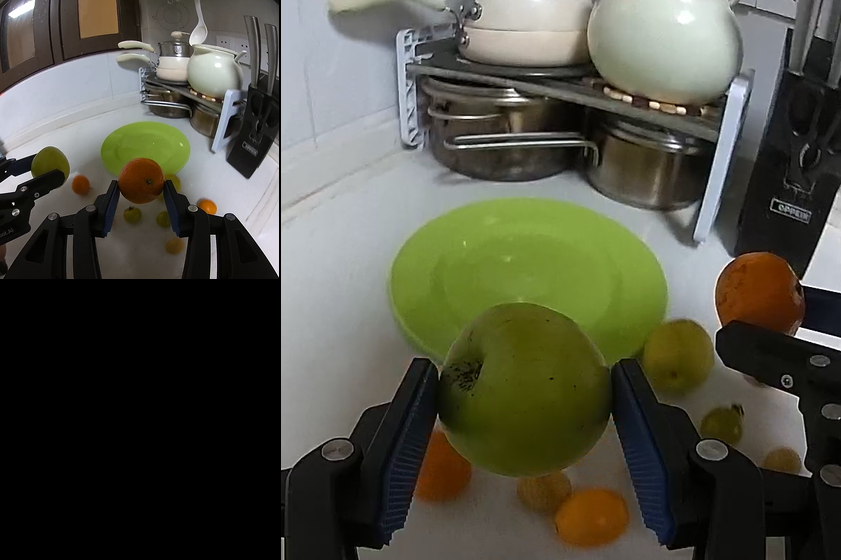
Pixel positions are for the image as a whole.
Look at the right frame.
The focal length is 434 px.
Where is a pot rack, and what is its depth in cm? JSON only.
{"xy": [565, 90], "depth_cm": 40.1}
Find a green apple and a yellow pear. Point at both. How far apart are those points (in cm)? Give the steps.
Green apple: pixel (526, 388), depth: about 9.8 cm
Yellow pear: pixel (679, 352), depth: about 25.5 cm
Gap in the image plane: about 10.2 cm
Depth gap = 25.5 - 9.8 = 15.7 cm
Straight-line distance = sqrt(gap in the image plane^2 + depth gap^2) = sqrt(10.2^2 + 15.7^2) = 18.7 cm
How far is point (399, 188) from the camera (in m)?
0.491
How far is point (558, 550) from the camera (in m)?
0.191
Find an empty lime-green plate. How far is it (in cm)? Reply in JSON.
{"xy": [528, 265], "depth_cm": 38.0}
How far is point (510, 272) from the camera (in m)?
0.371
